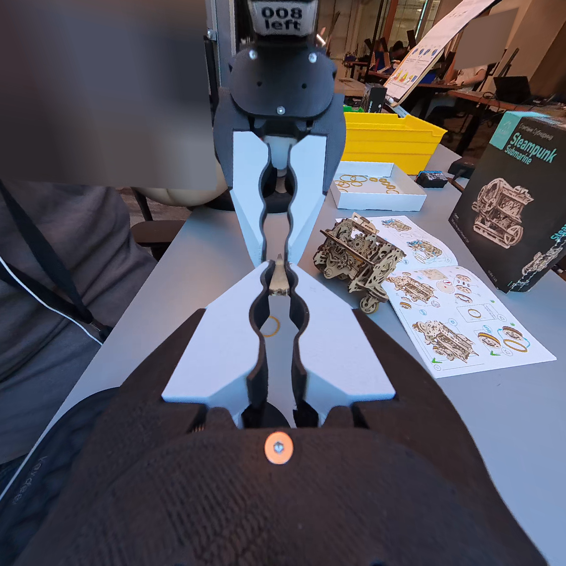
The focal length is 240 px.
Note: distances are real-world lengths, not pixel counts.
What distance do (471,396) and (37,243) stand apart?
16.65 inches

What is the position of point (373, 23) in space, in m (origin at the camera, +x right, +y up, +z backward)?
(1.910, 5.451, -4.987)

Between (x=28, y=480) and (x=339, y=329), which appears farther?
(x=28, y=480)

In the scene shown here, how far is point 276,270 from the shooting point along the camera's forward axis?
0.141m

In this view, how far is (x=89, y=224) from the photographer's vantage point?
0.912ft

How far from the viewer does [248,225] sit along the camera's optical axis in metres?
0.166

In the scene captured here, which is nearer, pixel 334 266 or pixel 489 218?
pixel 334 266

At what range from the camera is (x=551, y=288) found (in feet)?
1.063

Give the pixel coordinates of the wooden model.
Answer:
(358, 260)

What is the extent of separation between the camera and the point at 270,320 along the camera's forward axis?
0.269m

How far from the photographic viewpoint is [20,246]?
21.5 cm

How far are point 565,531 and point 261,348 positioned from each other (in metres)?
0.250

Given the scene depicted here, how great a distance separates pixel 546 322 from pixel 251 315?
0.376 meters

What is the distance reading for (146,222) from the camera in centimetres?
61.3

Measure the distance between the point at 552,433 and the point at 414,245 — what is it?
257mm

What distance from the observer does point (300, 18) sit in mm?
139

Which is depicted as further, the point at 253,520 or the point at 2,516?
the point at 2,516

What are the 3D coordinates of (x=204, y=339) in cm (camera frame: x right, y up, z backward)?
(-2.7, -1.9, -8.2)
